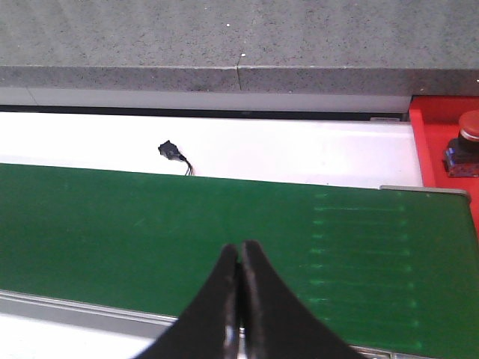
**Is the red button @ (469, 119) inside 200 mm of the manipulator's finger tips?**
no

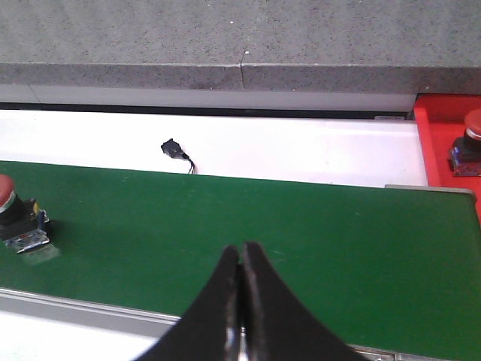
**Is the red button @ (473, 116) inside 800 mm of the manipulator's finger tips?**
yes

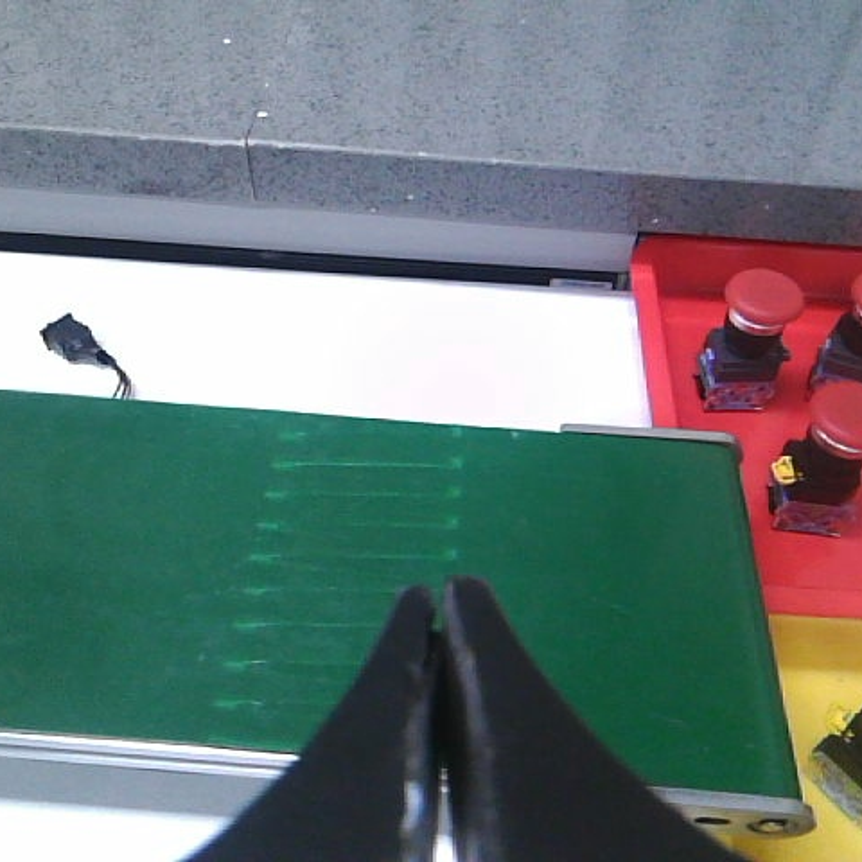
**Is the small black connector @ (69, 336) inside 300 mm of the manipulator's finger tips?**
no

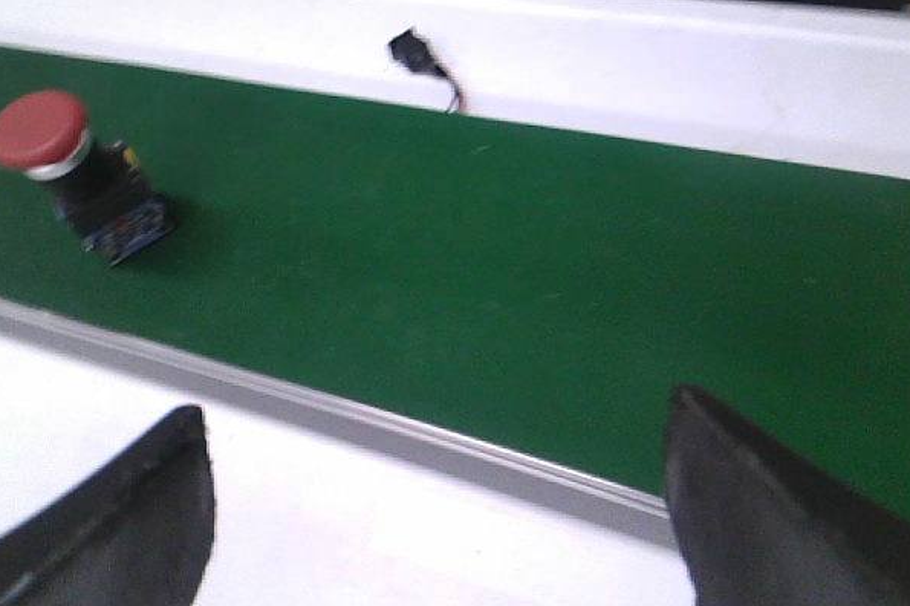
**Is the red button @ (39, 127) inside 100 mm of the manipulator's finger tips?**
no

